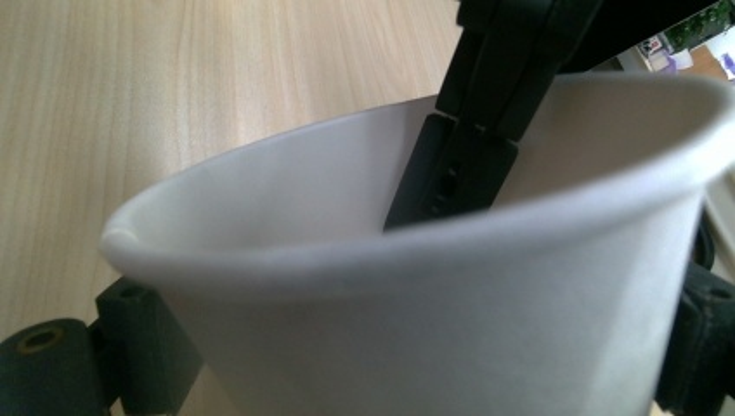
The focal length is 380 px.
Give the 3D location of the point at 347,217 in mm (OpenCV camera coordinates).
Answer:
(-6, 3, 110)

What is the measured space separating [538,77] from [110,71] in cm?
16.5

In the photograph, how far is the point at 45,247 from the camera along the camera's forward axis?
0.385ft

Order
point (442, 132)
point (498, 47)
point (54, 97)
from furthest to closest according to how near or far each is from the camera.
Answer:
point (54, 97)
point (442, 132)
point (498, 47)

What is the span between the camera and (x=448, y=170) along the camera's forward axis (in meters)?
0.076

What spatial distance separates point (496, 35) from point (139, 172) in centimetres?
13.9

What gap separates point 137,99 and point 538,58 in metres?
0.158

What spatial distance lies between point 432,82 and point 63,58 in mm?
273

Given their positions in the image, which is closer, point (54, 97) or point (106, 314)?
point (106, 314)

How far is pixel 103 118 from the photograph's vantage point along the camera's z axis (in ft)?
0.473

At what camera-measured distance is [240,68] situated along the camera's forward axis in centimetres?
20.0

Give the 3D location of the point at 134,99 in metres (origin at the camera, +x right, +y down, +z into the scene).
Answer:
(-0.097, -0.045, 0.156)

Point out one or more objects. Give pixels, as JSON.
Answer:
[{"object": "cup", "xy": [416, 260]}]

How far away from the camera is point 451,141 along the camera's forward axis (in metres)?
0.083

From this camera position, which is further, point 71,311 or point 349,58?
point 349,58

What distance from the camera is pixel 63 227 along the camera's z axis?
0.401ft

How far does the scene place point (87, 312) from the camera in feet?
0.385

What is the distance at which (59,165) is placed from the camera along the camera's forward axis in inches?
5.08
